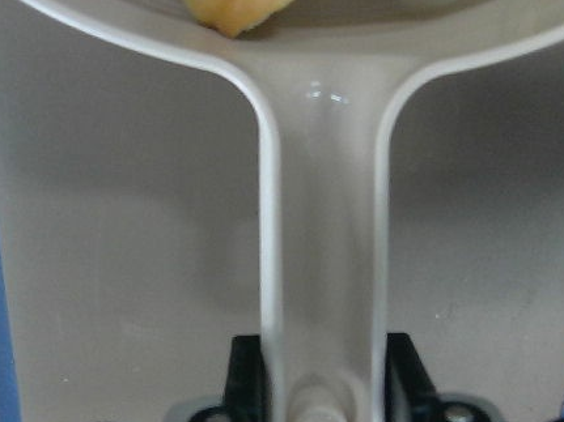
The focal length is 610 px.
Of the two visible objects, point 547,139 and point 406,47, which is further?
point 547,139

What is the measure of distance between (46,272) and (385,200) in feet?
0.457

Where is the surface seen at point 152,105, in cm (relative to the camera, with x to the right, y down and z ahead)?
(-4.4, -3.6, 20.9)

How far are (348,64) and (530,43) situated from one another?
47 millimetres

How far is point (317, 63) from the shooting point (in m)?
0.153

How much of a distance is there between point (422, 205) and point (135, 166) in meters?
0.105

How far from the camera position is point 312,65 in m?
0.153

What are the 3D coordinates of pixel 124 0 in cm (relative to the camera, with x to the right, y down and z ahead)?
(-4.6, -6.2, 18.0)

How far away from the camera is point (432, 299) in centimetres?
24.1

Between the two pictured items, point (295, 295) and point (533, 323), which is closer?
point (295, 295)

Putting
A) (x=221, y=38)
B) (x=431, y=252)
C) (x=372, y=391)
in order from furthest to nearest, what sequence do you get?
(x=431, y=252)
(x=221, y=38)
(x=372, y=391)

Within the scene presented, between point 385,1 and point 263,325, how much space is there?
11.4cm

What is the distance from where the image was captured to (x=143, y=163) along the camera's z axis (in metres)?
0.216

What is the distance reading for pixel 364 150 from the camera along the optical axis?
0.493 feet

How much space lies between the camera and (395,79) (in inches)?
5.92

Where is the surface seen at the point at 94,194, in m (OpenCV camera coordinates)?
(-0.067, -0.006, 0.218)

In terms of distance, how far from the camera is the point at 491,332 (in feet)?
0.813

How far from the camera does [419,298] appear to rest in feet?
0.789

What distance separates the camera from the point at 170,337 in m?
0.239

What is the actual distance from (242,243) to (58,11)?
10.7 centimetres

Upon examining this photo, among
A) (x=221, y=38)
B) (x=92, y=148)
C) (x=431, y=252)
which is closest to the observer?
(x=221, y=38)

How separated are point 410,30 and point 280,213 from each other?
7.6cm
